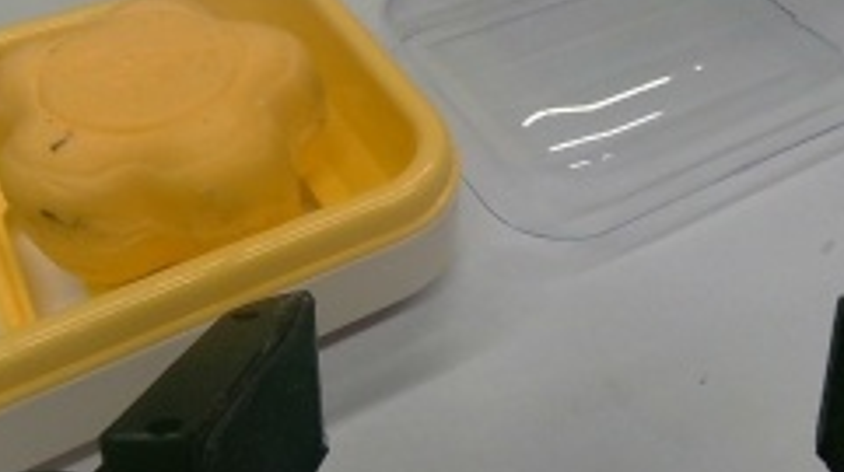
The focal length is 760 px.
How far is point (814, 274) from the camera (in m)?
0.18
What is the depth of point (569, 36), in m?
0.23
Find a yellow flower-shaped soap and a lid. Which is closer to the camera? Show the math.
Yellow flower-shaped soap: at (155, 110), depth: about 13.7 cm
Lid: at (642, 47), depth: about 23.2 cm
Comparison: 13.7 < 23.2
Closer to the camera: yellow flower-shaped soap
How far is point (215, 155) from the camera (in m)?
0.13
